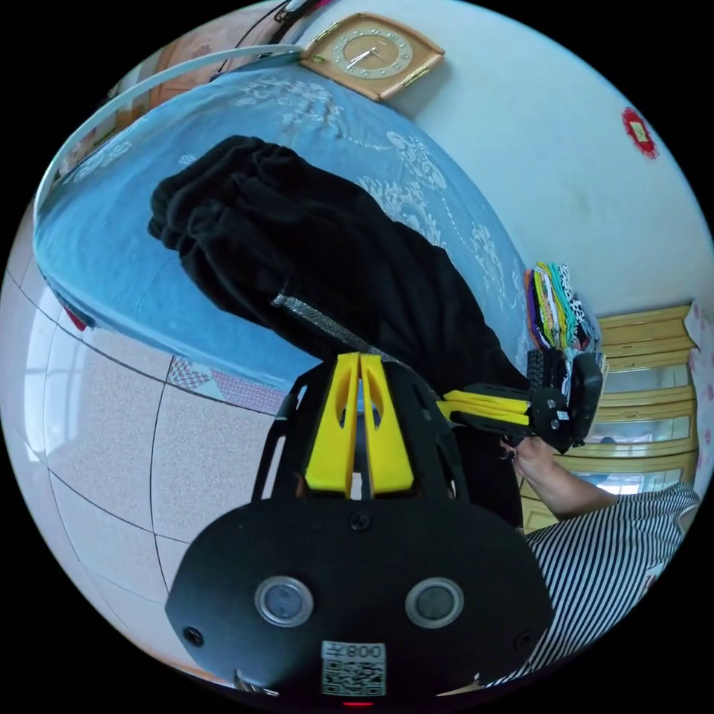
please estimate depth for the surface at 246,445
Answer in centimeters.

roughly 93 centimetres

Is it the surface at 492,208 or the surface at 425,321 that's closer to the camera?

the surface at 425,321

Depth of the surface at 210,501 from the viewer? Answer in centimeters.

roughly 79 centimetres

Seen from the camera, which is farther off, the surface at 403,176 or the surface at 175,343?

the surface at 403,176

Quick check: how far is the surface at 210,501 from the surface at 425,321? Answer in centimeters.

roughly 129 centimetres

Measure the surface at 246,445 to the surface at 223,393, straight line. Answer in centimeters.

roughly 29 centimetres

Depth of the surface at 223,393 from the viewer? Answer in centimeters.

roughly 87 centimetres

